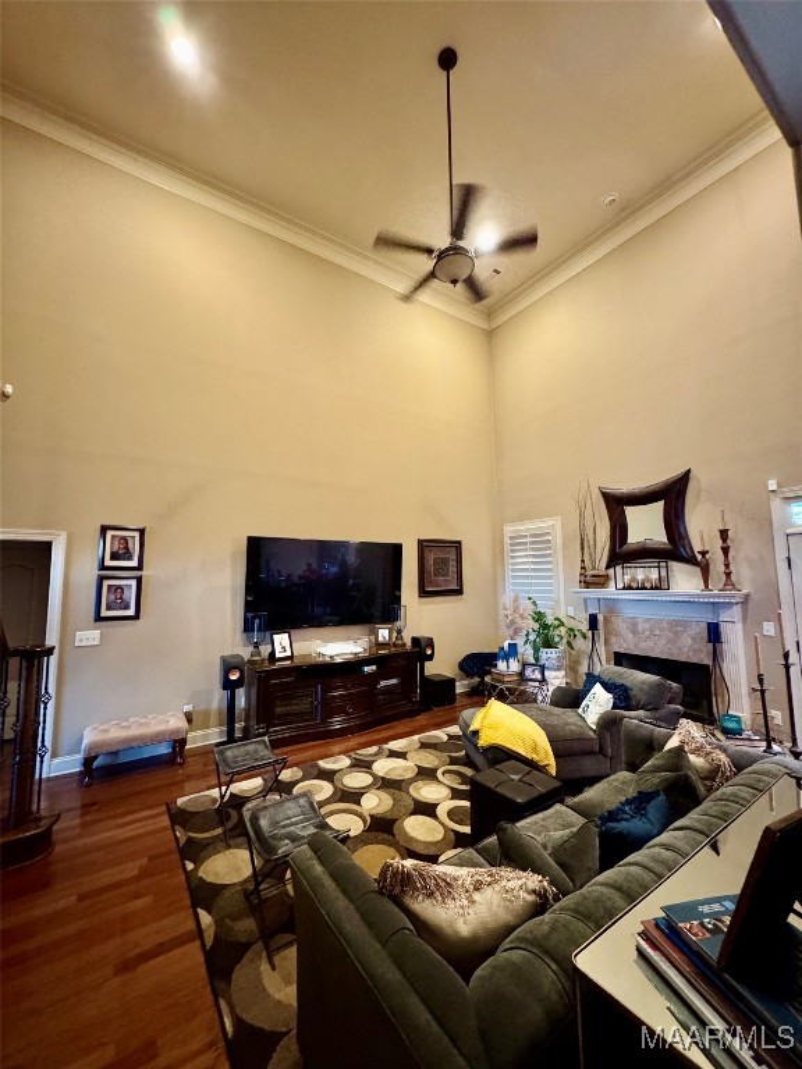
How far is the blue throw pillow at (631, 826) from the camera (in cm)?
155.5
